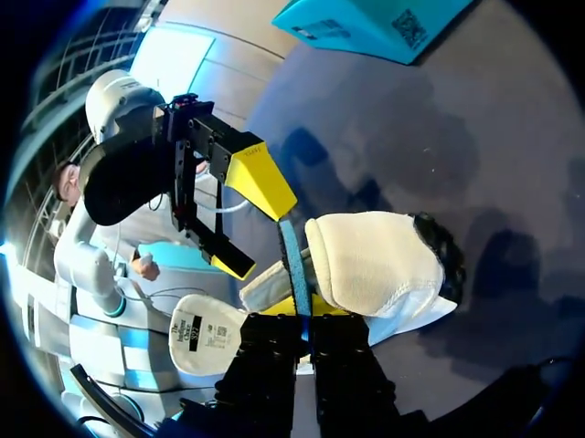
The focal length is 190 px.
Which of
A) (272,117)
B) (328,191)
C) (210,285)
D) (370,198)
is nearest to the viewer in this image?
(370,198)

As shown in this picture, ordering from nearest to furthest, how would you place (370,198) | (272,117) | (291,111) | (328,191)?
(370,198), (328,191), (291,111), (272,117)

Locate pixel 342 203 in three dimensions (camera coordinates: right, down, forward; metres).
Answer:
(0.043, -0.024, 0.223)

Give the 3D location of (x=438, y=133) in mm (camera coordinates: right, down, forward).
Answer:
(124, -85, 133)

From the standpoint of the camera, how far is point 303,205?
0.285 meters

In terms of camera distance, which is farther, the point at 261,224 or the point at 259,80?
the point at 259,80

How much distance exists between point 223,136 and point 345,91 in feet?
0.804

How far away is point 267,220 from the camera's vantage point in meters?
0.372

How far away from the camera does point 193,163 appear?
137 mm

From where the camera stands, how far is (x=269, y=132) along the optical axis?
0.448 metres

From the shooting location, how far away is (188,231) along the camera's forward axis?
16.1 cm

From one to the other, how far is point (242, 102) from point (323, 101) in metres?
1.698

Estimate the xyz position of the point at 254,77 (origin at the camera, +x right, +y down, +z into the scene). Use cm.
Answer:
(-46.1, -133.4, 131.9)

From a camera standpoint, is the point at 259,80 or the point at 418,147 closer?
the point at 418,147

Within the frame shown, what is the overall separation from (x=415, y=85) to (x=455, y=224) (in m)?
0.161

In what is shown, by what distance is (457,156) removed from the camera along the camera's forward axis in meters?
0.119

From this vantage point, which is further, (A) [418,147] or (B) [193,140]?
(A) [418,147]

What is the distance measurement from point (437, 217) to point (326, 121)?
21.8 cm

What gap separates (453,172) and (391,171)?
2.57 inches

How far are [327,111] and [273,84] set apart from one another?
419 millimetres

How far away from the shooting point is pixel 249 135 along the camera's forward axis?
96mm

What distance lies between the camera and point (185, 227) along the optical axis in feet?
0.526

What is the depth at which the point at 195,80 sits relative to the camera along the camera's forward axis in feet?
3.587
